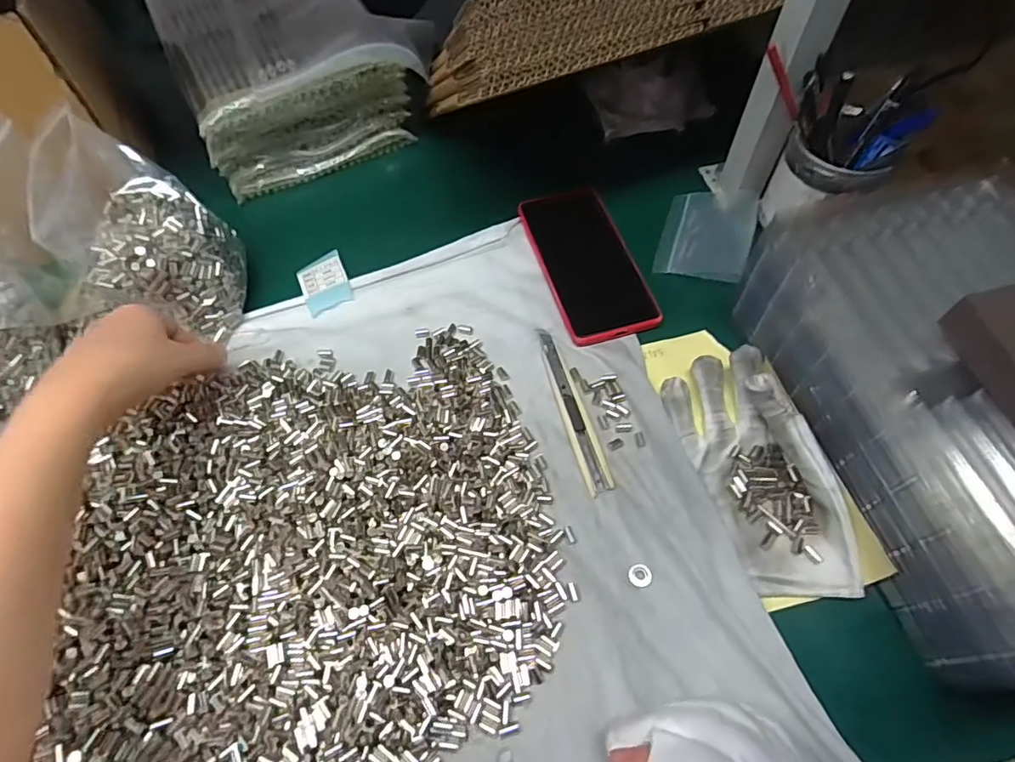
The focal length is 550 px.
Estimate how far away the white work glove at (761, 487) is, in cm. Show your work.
Edge pixels: (707, 354), (829, 596)
Real size across the line of sight ≈ 18.3 cm
Size in pixels = √((829 − 707)² + (596 − 354)²) = 271 px
Depth = focal length × real size / size in pixels = 550 × 18.3 / 271 = 37.1 cm
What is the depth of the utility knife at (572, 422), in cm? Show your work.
Edge pixels: (542, 329), (603, 491)
Real size across the line of sight ≈ 13.0 cm
Size in pixels = √((603 − 542)² + (491 − 329)²) = 173 px
Depth = focal length × real size / size in pixels = 550 × 13.0 / 173 = 41.3 cm
